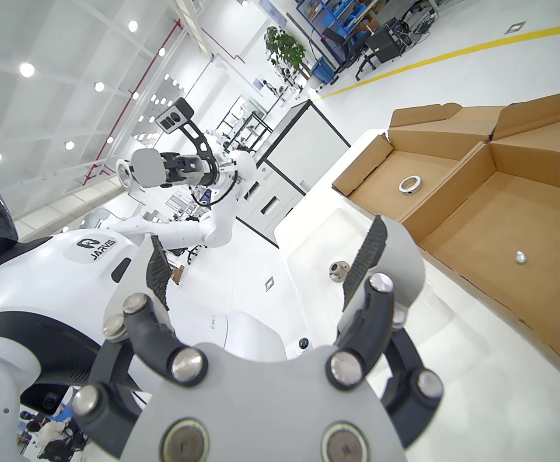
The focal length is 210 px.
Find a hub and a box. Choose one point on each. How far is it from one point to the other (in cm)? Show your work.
Hub: at (338, 269), depth ≈ 49.9 cm
Box: at (459, 206), depth ≈ 37.7 cm
Offset across the image ≈ 24.3 cm
Depth offset = 49.9 − 37.7 = 12.2 cm
Straight-line distance = √(offset across the image² + depth offset²) = √(24.3² + 12.2²) = 27.2 cm
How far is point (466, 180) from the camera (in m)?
0.36
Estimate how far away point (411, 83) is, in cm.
216.0
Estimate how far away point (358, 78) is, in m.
3.53
